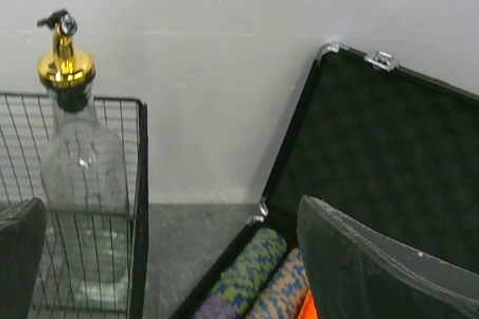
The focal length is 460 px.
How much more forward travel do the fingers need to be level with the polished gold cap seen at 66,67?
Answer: About 5 in along the axis.
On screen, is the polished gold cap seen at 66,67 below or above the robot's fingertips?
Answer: The polished gold cap seen at 66,67 appears above the robot's fingertips in the photo.
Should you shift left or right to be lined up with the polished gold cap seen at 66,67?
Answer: Left, as far as I can tell.
